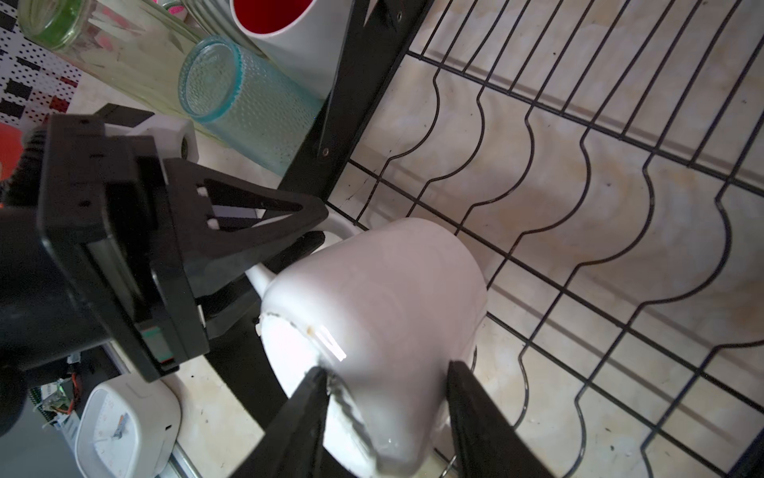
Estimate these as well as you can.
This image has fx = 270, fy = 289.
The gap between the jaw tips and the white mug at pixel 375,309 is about 2.9 cm.
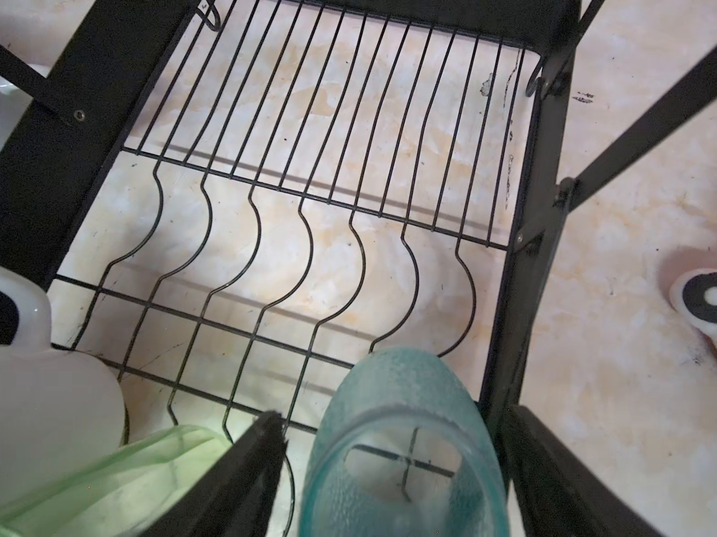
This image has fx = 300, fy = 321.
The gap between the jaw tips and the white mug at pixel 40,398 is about 15.8 cm.
